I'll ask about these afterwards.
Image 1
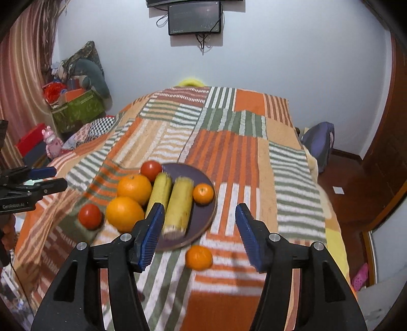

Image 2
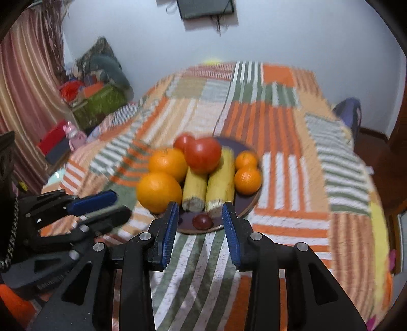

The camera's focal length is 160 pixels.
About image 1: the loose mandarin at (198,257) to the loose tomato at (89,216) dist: 20.4 centimeters
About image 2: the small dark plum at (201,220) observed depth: 18.3 centimeters
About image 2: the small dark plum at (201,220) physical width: 2.5 centimeters
